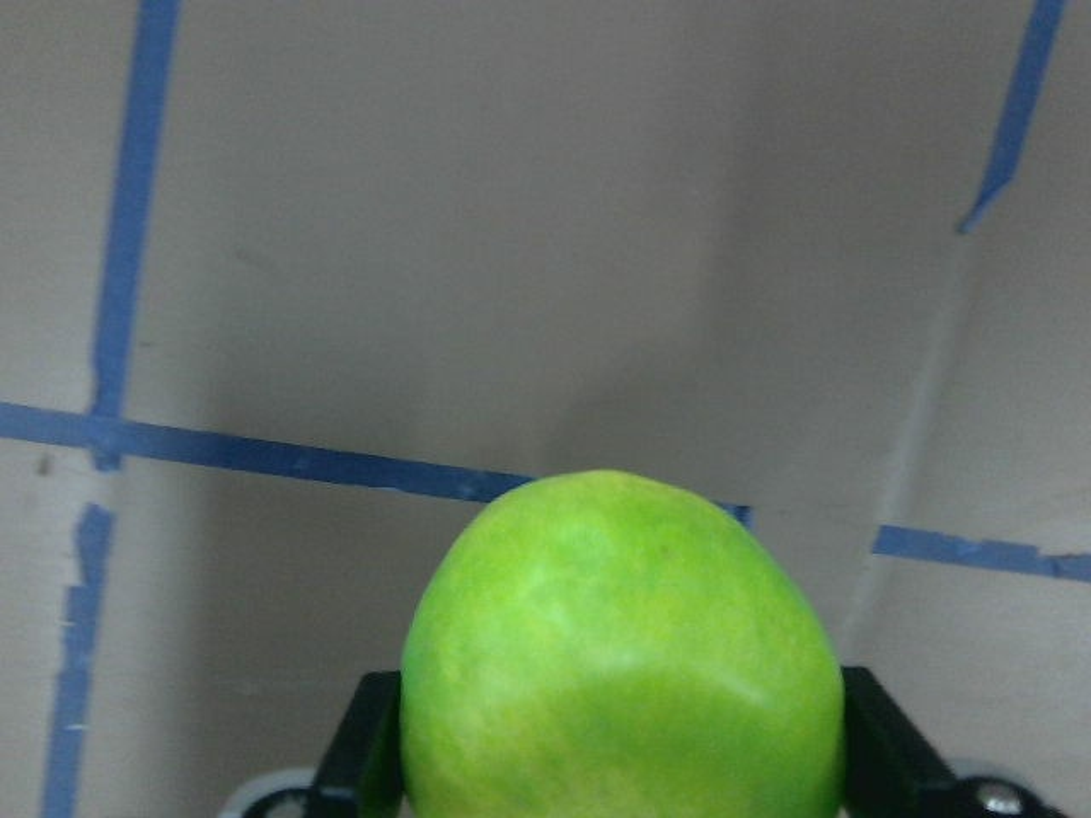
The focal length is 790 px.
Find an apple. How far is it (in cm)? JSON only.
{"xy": [616, 660], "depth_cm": 14.5}
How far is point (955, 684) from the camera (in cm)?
27.0
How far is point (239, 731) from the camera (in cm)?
24.4
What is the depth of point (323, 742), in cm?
24.7
